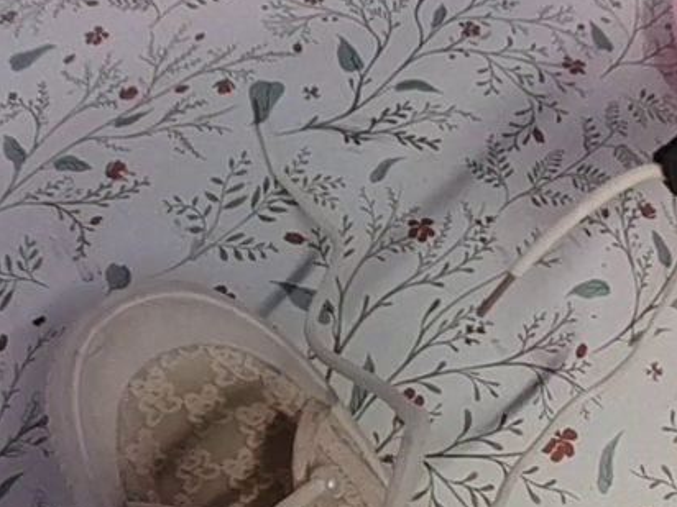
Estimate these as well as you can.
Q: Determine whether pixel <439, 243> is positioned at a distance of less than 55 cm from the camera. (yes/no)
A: Yes
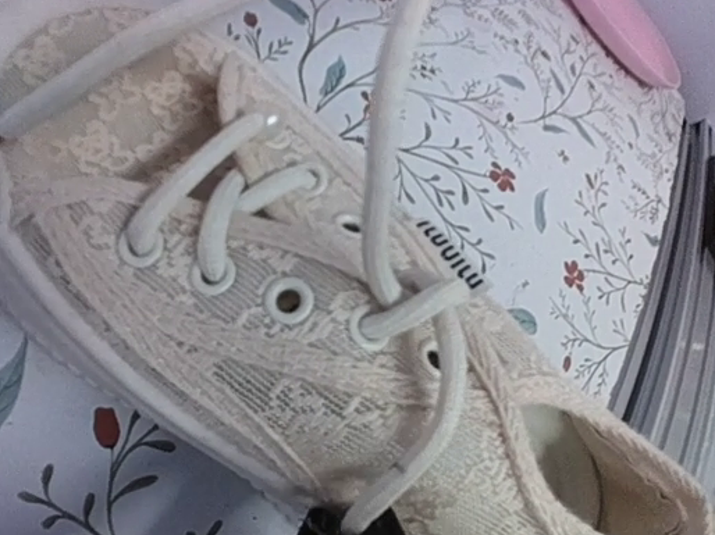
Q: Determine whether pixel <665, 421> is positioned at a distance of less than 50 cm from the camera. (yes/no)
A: Yes
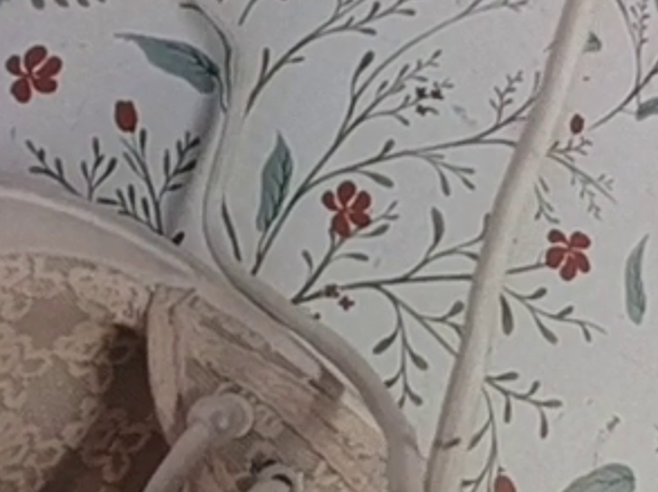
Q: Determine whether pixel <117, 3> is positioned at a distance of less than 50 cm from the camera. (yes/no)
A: Yes
